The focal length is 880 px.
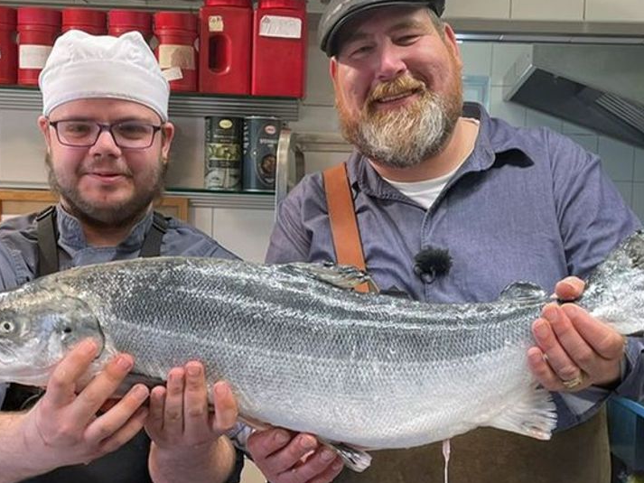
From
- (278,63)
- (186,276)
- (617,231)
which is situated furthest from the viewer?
(278,63)

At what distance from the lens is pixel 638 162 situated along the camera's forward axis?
3.78m

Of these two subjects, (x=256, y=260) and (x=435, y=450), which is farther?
(x=256, y=260)

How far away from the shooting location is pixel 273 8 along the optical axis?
285 centimetres

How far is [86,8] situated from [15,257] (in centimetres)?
147

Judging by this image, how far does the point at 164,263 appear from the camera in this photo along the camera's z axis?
1.35 metres

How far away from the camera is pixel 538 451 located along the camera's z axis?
5.74 ft

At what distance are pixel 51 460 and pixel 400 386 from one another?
0.55 metres

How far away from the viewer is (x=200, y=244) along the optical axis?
1949mm

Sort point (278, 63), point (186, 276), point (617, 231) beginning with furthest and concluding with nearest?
point (278, 63), point (617, 231), point (186, 276)

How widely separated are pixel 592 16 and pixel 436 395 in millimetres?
2071

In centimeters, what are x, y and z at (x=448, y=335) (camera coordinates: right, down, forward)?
(19, 14, 136)

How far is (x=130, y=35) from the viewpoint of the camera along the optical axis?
1877 mm

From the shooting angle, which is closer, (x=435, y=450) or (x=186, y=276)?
(x=186, y=276)

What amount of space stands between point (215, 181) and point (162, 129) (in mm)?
1140

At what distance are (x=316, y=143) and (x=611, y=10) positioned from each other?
3.57ft

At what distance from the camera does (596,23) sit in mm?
3005

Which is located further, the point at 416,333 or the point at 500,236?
the point at 500,236

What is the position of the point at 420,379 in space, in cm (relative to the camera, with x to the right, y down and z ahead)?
(15, 21, 136)

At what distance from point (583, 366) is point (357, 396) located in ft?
1.13

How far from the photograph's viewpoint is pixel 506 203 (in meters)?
1.75

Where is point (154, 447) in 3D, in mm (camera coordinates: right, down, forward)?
(-310, 383, 1625)

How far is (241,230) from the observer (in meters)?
3.17
